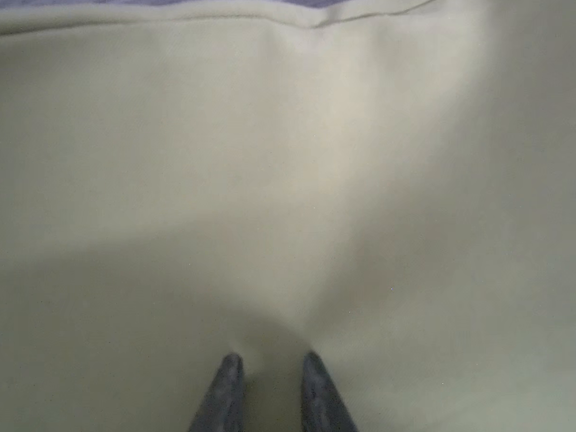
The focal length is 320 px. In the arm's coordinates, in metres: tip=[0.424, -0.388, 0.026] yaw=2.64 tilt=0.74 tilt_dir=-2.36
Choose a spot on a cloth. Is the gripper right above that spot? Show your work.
Cloth: at (125, 261)
Spot straight below the gripper: (264, 376)
Offset right in the picture ≈ -0.041 m
Offset up in the picture ≈ 0.032 m
Picture right, in the arm's axes = (cos(yaw), sin(yaw)) = (cos(2.64), sin(2.64)) = (-0.877, 0.481)
Picture up, in the arm's axes = (-sin(yaw), cos(yaw)) = (-0.481, -0.877)
Move = offset right × picture right + offset up × picture up = -0.041 × (-0.877, 0.481) + 0.032 × (-0.481, -0.877) = (0.021, -0.048) m
New position = tip + move = (0.424, -0.388) + (0.021, -0.048) = (0.445, -0.436) m
Length of the move = √(0.021² + (-0.048)²) = 0.052 m
Lined up (within 0.02 m)? 0.052 ≥ 0.02, so no
